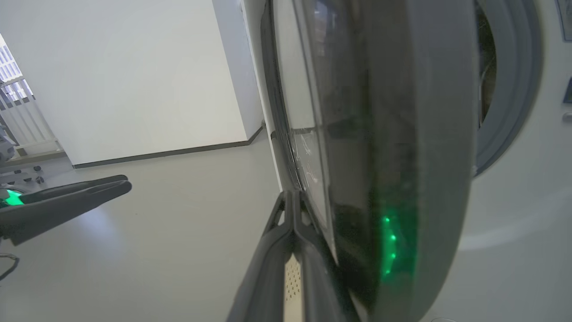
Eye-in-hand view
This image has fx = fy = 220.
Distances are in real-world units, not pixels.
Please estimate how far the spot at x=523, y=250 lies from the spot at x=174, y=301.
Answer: 67.0 cm
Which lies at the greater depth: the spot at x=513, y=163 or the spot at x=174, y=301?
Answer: the spot at x=174, y=301
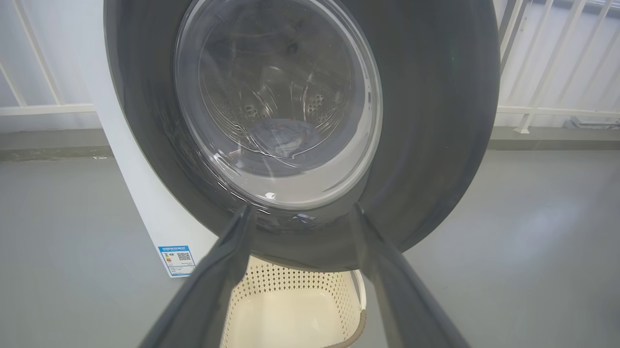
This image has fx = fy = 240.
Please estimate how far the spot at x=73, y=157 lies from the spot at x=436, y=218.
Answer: 144.1 cm
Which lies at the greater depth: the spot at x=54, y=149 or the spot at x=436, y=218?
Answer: the spot at x=54, y=149
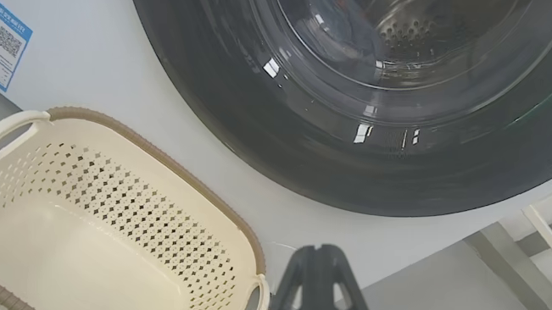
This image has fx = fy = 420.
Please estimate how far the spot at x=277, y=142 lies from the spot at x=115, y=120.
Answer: 17.7 cm
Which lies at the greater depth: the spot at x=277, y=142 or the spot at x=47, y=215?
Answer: the spot at x=47, y=215
